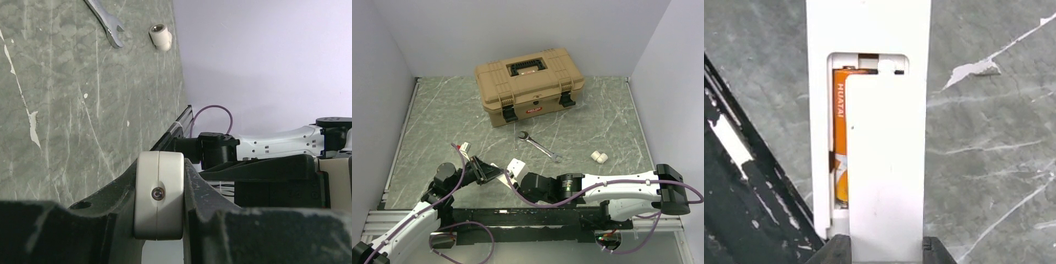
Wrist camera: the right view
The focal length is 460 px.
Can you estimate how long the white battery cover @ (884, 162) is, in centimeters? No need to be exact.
6
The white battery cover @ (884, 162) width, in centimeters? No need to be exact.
2
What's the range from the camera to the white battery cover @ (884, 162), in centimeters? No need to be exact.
14
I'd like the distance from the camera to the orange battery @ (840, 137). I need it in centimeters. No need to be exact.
14
